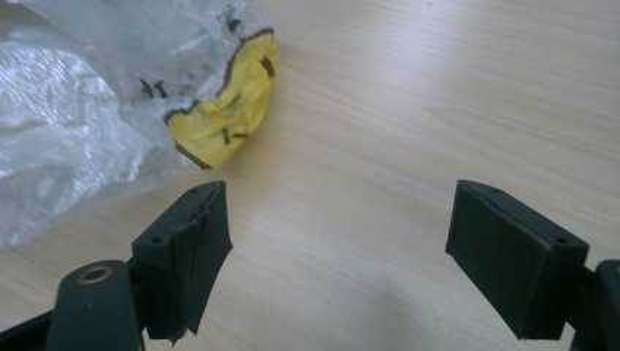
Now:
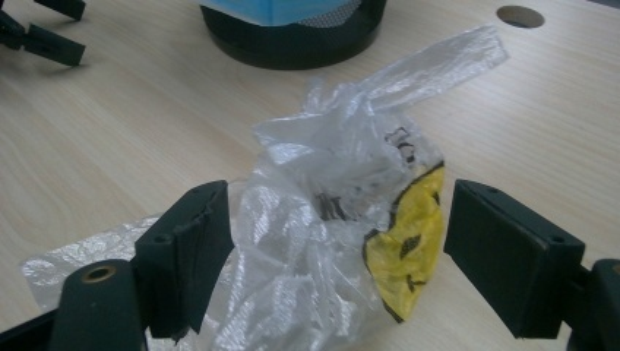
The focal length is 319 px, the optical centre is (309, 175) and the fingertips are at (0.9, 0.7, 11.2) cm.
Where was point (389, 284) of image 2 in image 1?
[202, 141]
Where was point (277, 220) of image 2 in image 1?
[30, 71]
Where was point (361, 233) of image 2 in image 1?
[179, 106]
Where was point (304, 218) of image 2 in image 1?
[72, 70]
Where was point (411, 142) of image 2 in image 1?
[238, 18]
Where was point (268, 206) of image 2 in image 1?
[19, 61]
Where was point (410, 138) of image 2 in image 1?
[235, 13]
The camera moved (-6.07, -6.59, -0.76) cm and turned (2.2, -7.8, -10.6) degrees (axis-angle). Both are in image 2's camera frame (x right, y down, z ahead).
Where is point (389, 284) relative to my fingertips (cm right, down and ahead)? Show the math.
Same point in image 1: (202, 141)
Lens distortion: small
Corrected for the turn = (202, 141) rotated by (-2.2, 7.8, 10.6) degrees = (255, 140)
Shift in y = 140 - 284 = -144 px
Pixels from centre = 140 - 175 = -35 px
Depth = (focal length × move down - pixels from centre × move ahead) / shift = (319 × (-6.59) - (-35) × (-0.76)) / (-144) = (-2102.21 - 26.6) / (-144) = -2128.81 / (-144) = 14.8 cm
Right of the camera = (x - centre x) × depth / focal length = (389 - 309) × 14.8 / 319 = 3.7 cm
Down from the camera = (y - centre y) × depth / focal length = (284 - 175) × 14.8 / 319 = 5.1 cm
From the fingertips = (right, down, depth) - fingertips = (3.7, 5.1, 14.8) - (0.9, 0.7, 11.2) = (2.8, 4.4, 3.6) cm
Is that point where the fingertips would close? no
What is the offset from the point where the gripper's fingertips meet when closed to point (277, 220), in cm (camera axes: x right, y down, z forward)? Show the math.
Same point in image 1: (30, 71)
Lens distortion: small
Corrected for the turn = (30, 71) rotated by (-2.2, 7.8, 10.6) degrees = (121, 53)
Shift in y = 53 - 220 = -167 px
Pixels from centre = 53 - 175 = -122 px
Depth = (focal length × move down - pixels from centre × move ahead) / shift = (319 × (-6.59) - (-122) × (-0.76)) / (-167) = (-2102.21 - 92.72) / (-167) = -2194.93 / (-167) = 13.1 cm
Right of the camera = (x - centre x) × depth / focal length = (277 - 309) × 13.1 / 319 = -1.3 cm
Down from the camera = (y - centre y) × depth / focal length = (220 - 175) × 13.1 / 319 = 1.8 cm
From the fingertips = (right, down, depth) - fingertips = (-1.3, 1.8, 13.1) - (0.9, 0.7, 11.2) = (-2.2, 1.1, 1.9) cm
Is that point where the fingertips would close? maybe
